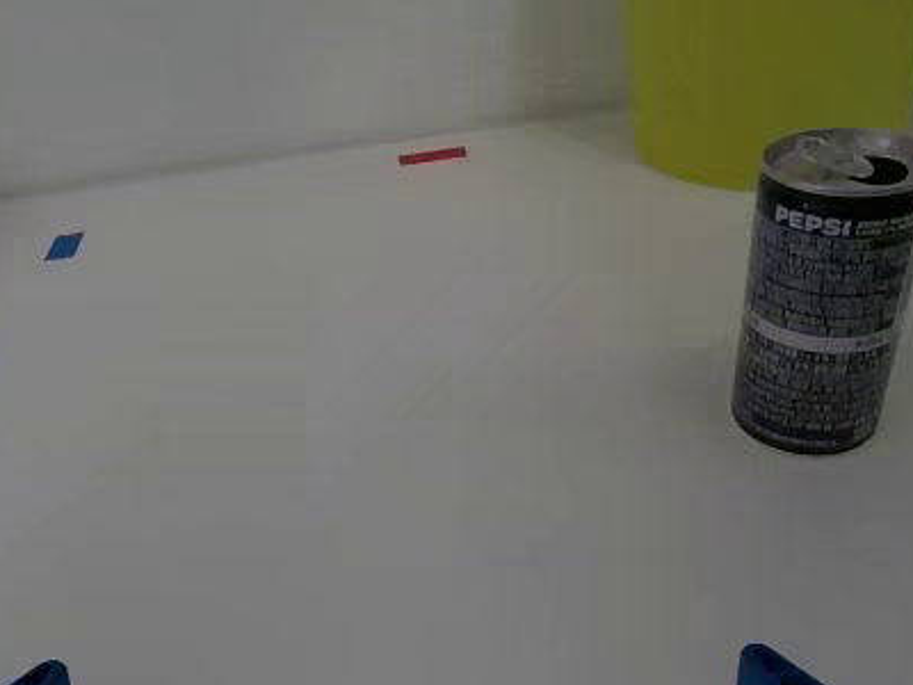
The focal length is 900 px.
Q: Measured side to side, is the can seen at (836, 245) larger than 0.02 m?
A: Yes.
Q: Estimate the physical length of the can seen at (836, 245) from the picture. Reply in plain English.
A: Around 0.110 m, longest side.
